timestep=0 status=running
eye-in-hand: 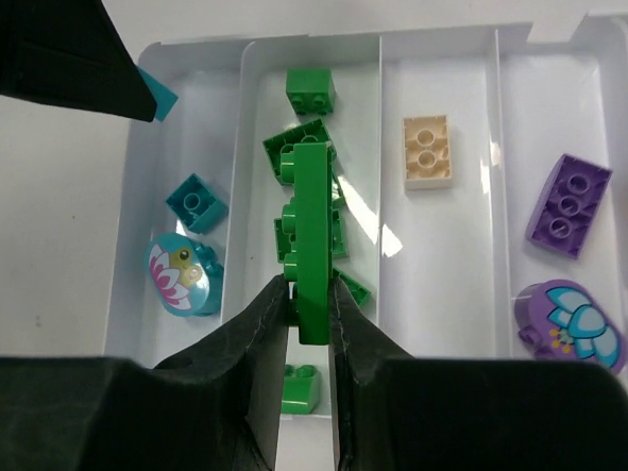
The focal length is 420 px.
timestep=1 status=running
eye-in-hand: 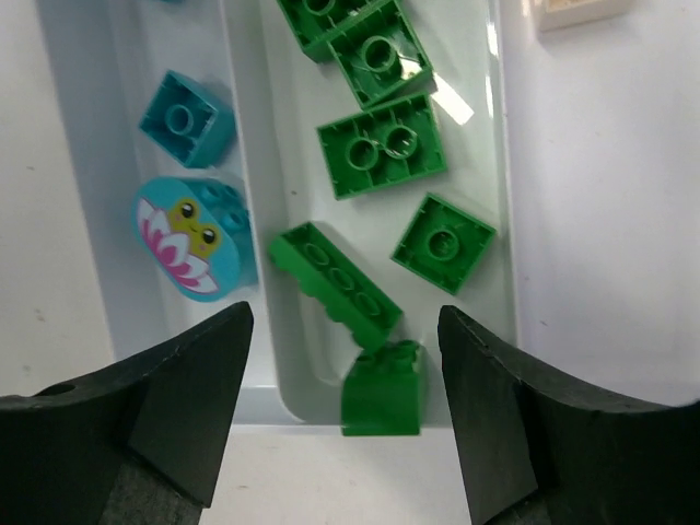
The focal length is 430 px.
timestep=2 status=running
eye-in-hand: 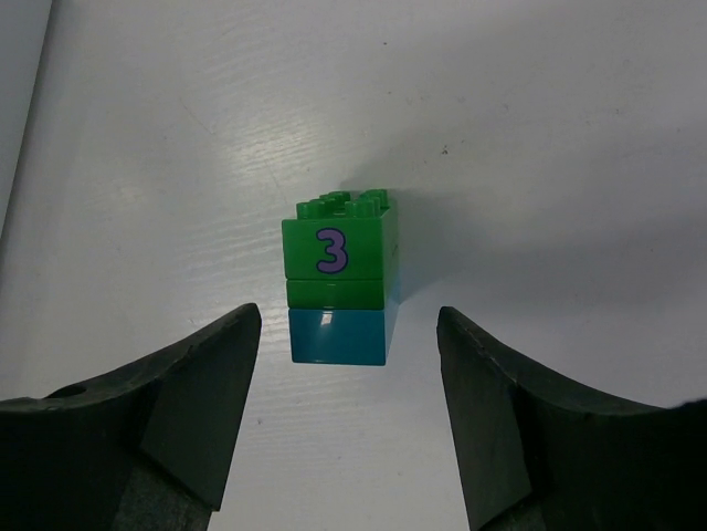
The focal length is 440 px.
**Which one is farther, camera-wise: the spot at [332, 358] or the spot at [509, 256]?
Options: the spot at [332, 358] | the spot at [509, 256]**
the spot at [509, 256]

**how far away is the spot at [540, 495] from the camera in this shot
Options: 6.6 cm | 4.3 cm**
6.6 cm

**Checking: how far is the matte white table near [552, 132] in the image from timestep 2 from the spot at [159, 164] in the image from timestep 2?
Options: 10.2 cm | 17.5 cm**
17.5 cm

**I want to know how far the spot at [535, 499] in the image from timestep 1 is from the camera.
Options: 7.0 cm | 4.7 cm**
7.0 cm

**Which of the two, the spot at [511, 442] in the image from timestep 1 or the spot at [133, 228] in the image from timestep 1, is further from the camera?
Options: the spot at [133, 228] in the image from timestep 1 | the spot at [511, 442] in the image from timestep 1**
the spot at [133, 228] in the image from timestep 1

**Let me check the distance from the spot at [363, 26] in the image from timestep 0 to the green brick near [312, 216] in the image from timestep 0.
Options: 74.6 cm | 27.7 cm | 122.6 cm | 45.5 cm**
27.7 cm

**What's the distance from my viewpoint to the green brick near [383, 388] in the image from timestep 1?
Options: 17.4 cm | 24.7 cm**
17.4 cm

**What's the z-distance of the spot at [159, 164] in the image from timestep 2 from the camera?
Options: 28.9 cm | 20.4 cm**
20.4 cm

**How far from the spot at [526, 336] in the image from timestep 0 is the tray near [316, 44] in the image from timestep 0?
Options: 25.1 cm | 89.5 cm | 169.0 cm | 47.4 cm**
25.1 cm

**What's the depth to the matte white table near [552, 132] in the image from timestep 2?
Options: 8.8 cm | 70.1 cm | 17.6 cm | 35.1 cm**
17.6 cm

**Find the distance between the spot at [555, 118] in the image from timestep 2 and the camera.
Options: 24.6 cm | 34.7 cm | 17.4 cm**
17.4 cm

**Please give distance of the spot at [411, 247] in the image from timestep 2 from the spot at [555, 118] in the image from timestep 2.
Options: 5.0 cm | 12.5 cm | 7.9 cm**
7.9 cm

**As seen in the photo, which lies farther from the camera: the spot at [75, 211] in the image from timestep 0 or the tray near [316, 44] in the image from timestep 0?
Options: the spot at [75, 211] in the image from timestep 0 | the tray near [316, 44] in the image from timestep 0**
the spot at [75, 211] in the image from timestep 0

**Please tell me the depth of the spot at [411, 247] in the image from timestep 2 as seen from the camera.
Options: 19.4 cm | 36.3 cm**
19.4 cm

